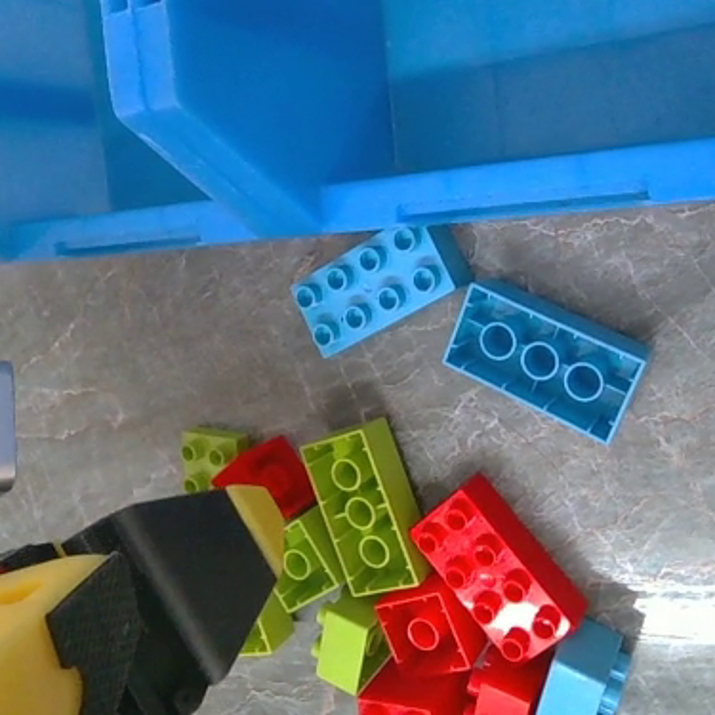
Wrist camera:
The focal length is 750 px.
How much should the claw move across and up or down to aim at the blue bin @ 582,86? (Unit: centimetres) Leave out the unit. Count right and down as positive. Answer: (4.9, -3.0)
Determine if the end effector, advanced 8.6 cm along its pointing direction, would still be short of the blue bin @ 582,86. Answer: Yep.
